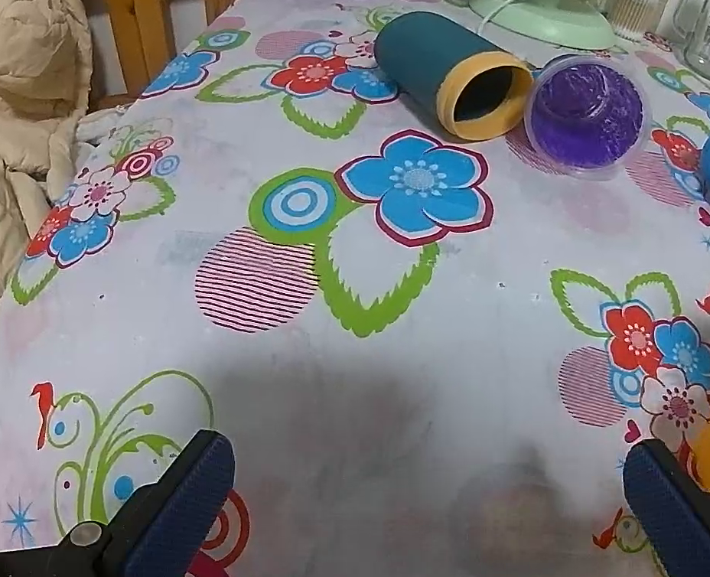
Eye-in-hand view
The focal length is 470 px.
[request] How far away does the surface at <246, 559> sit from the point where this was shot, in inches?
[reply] 5 inches
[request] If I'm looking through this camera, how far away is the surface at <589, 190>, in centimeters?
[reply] 26 centimeters
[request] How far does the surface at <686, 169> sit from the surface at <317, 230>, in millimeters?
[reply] 277 millimeters
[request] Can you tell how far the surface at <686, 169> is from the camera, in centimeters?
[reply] 28 centimeters
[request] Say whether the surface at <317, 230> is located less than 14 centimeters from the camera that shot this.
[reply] nope
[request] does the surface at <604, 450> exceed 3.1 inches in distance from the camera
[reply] yep
